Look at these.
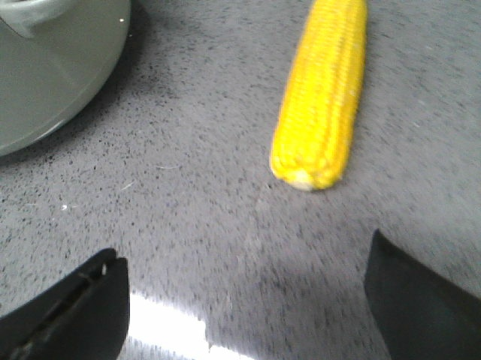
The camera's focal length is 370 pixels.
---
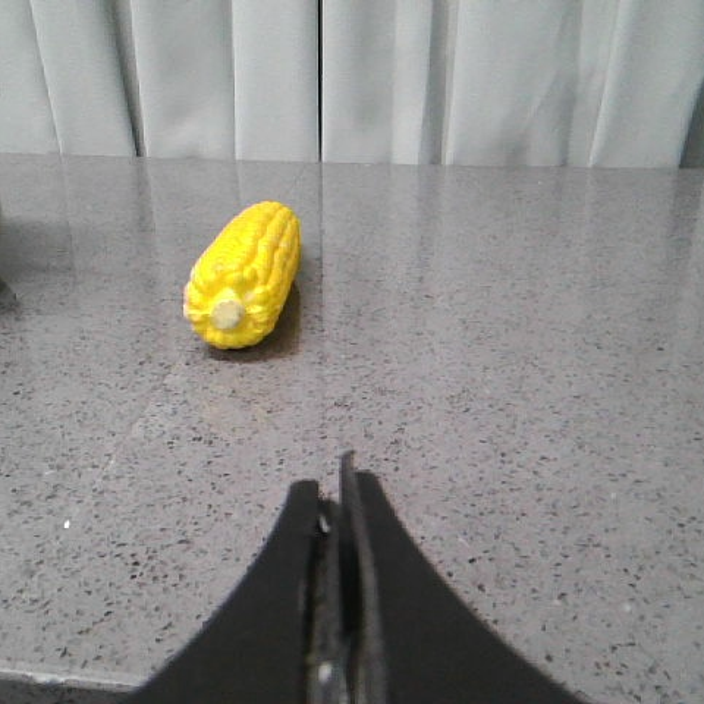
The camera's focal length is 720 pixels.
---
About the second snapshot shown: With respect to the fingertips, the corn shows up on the left side of the frame.
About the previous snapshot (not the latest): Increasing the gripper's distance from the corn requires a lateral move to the left.
